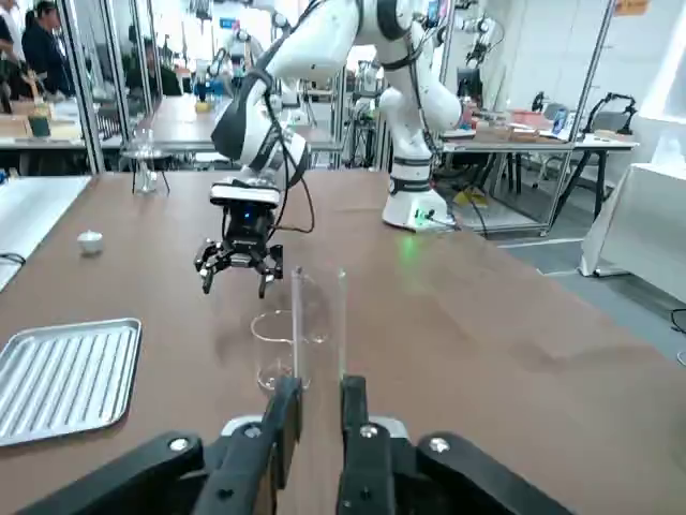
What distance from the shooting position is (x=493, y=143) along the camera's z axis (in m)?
2.91

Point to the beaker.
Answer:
(277, 349)

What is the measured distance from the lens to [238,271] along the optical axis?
3.153ft

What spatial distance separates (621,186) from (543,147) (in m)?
0.64

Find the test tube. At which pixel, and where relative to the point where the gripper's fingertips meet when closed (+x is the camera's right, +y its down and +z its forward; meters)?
(319, 323), offset (0.000, -0.030, -0.016)

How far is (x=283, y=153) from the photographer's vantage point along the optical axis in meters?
0.82

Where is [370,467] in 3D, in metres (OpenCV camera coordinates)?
(0.006, 0.044, 0.090)

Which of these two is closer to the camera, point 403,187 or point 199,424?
point 199,424

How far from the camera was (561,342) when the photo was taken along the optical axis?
0.78 metres

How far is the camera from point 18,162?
210.7cm

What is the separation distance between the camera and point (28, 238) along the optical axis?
1069mm

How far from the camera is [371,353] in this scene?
723mm

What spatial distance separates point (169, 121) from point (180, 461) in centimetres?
311.3

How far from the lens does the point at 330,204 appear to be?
4.703 ft

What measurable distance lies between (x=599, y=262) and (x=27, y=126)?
138.29 inches

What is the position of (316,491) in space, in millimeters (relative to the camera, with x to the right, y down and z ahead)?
(-10, 79, 144)

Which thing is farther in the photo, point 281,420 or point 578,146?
point 578,146

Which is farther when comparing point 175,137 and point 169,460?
point 175,137

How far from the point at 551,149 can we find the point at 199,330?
3.03m
